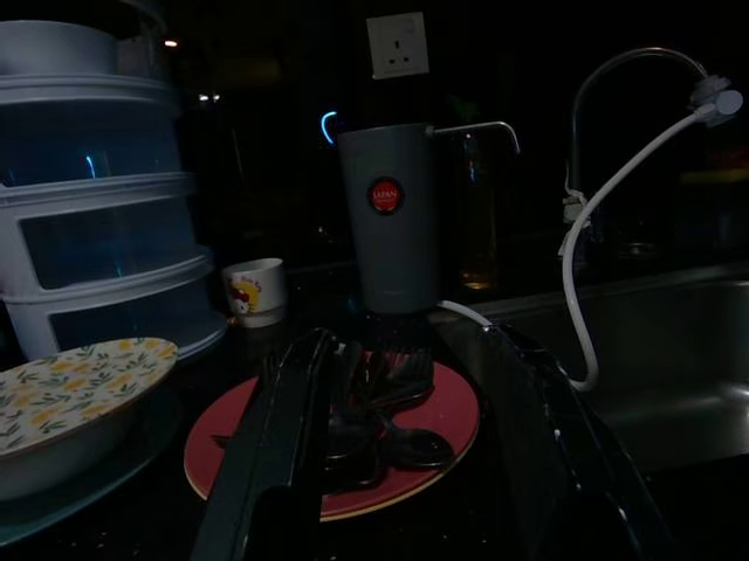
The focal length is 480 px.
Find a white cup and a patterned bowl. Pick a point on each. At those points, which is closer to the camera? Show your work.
White cup: pixel (253, 283), depth ≈ 63.4 cm
Patterned bowl: pixel (66, 411), depth ≈ 33.9 cm
Comparison: 33.9 < 63.4
Closer: patterned bowl
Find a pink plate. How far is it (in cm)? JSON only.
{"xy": [448, 414], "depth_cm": 35.3}
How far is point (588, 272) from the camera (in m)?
0.72
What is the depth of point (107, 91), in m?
0.50
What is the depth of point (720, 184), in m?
0.71
